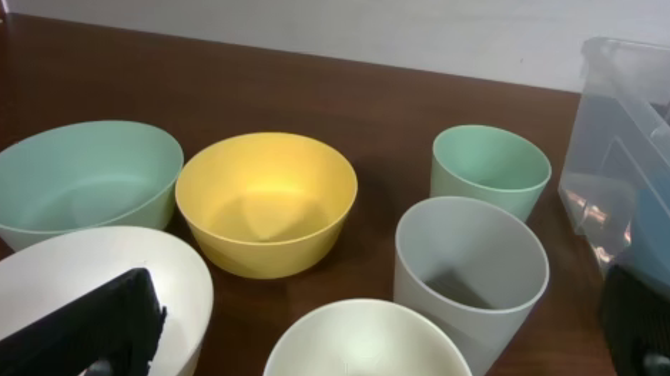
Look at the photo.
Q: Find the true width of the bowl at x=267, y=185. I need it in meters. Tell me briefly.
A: That'd be about 0.115 m.
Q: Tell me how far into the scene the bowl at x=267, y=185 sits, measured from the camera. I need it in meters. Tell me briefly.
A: Looks like 0.369 m.
